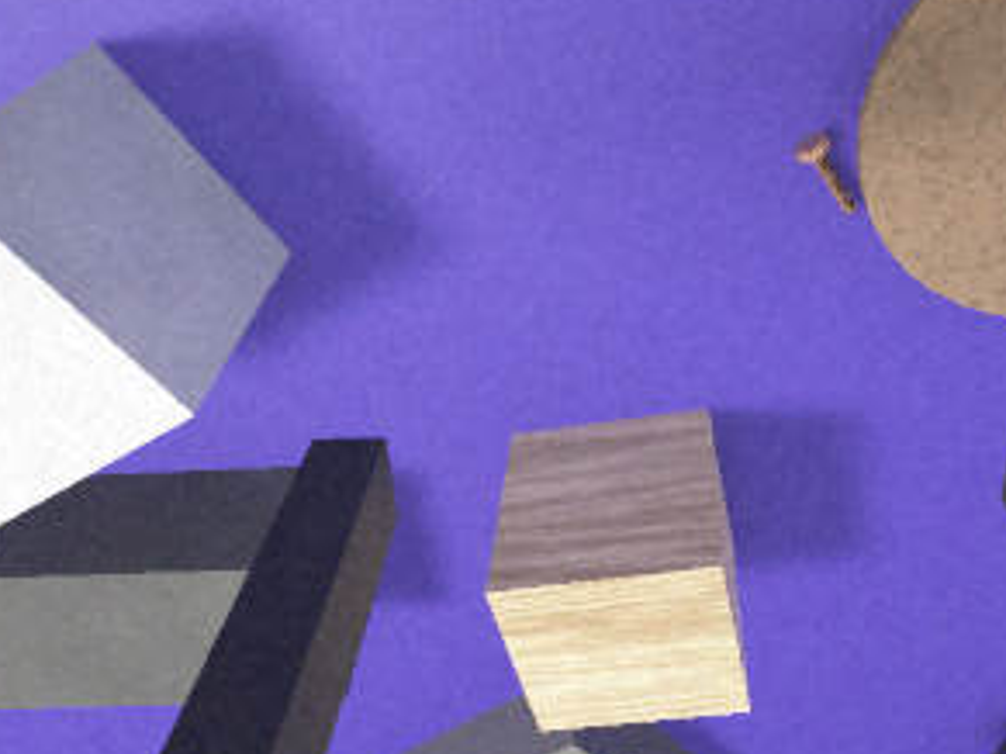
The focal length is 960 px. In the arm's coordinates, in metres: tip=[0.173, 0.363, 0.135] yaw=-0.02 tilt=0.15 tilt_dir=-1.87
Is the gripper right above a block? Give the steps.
Block: at (620, 572)
Where the gripper would land: (674, 114)
Gap right in the image: about -0.011 m
Gap up in the image: about -0.082 m
Image right, in the arm's axes = (cos(yaw), sin(yaw)) = (cos(-0.02), sin(-0.02)) = (1.000, -0.020)
Image up, in the arm's axes = (-sin(yaw), cos(yaw)) = (0.020, 1.000)
Move = gap right * image right + gap up * image up = -0.011 * (1.000, -0.020) + (-0.082) * (0.020, 1.000) = (-0.013, -0.082) m
Goal = tip + move = (0.173, 0.363) + (-0.013, -0.082) = (0.160, 0.281) m
Distance to move = sqrt((-0.013)^2 + (-0.082)^2) = 0.083 m
Lined up (within 0.02 m)? 0.083 >= 0.02, so no
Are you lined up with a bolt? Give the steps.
Bolt: at (824, 167)
Where the gripper would land: (674, 114)
Gap right in the image: about 0.031 m
Gap up in the image: about -0.009 m
Image right, in the arm's axes = (cos(yaw), sin(yaw)) = (cos(-0.02), sin(-0.02)) = (1.000, -0.020)
Image up, in the arm's axes = (-sin(yaw), cos(yaw)) = (0.020, 1.000)
Move = gap right * image right + gap up * image up = 0.031 * (1.000, -0.020) + (-0.009) * (0.020, 1.000) = (0.031, -0.010) m
Goal = tip + move = (0.173, 0.363) + (0.031, -0.010) = (0.204, 0.353) m
Distance to move = sqrt(0.031^2 + (-0.010)^2) = 0.033 m
Lined up (within 0.02 m)? 0.033 >= 0.02, so no
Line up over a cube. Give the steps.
Cube: at (22, 295)
Where the gripper would land: (674, 114)
Gap right in the image: about -0.110 m
Gap up in the image: about -0.006 m
Image right, in the arm's axes = (cos(yaw), sin(yaw)) = (cos(-0.02), sin(-0.02)) = (1.000, -0.020)
Image up, in the arm's axes = (-sin(yaw), cos(yaw)) = (0.020, 1.000)
Move = gap right * image right + gap up * image up = -0.110 * (1.000, -0.020) + (-0.006) * (0.020, 1.000) = (-0.110, -0.004) m
Goal = tip + move = (0.173, 0.363) + (-0.110, -0.004) = (0.063, 0.359) m
Distance to move = sqrt((-0.110)^2 + (-0.004)^2) = 0.110 m
Lined up to begin with (within 0.02 m)? 0.110 >= 0.02, so no
